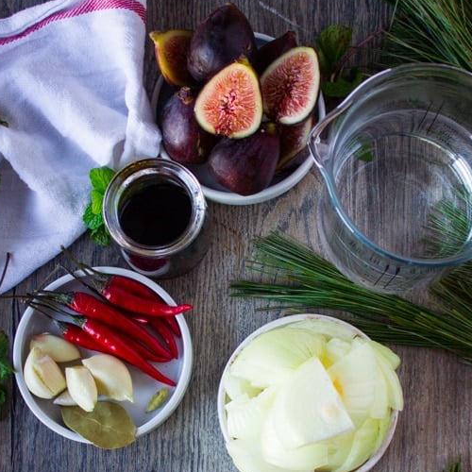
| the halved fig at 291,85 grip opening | 1.4 inches |
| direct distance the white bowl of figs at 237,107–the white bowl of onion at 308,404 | 7.0 inches |
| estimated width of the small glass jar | 2.4 inches |
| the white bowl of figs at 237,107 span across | 4.5 inches |
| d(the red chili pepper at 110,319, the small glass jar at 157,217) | 2.7 inches |
